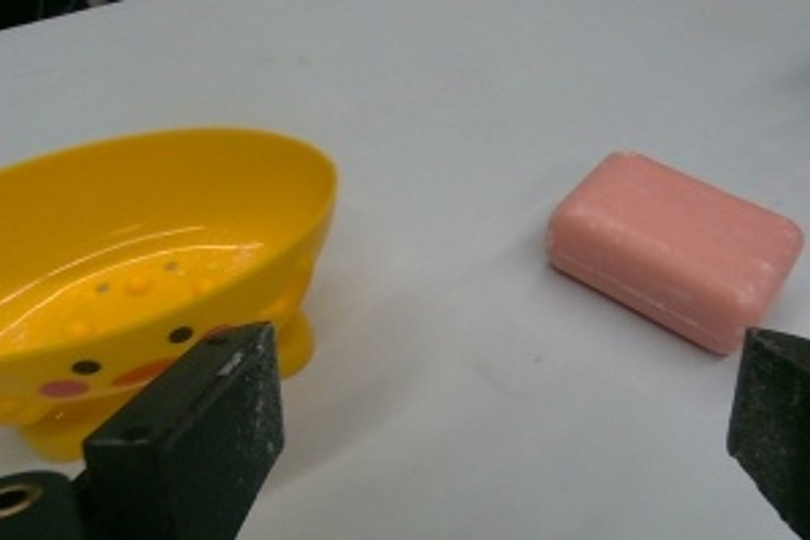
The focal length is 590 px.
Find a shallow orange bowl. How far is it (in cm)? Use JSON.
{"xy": [136, 241], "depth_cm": 18.3}
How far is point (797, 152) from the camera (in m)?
0.274
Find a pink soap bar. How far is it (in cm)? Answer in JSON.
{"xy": [668, 244], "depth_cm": 19.2}
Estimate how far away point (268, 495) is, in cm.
16.6
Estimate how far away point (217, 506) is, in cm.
7.1
